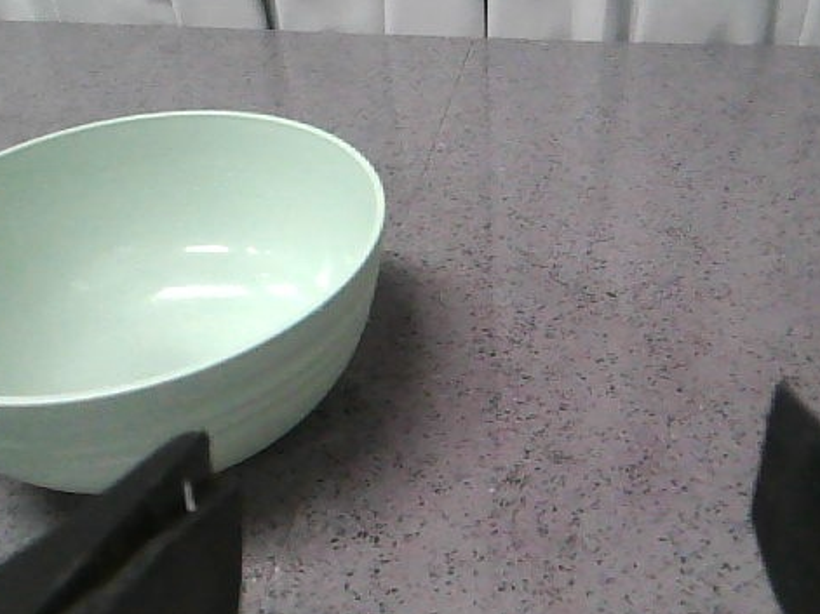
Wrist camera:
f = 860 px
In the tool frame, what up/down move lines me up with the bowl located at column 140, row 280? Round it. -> 9 centimeters down
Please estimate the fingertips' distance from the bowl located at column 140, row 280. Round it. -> Approx. 35 centimeters
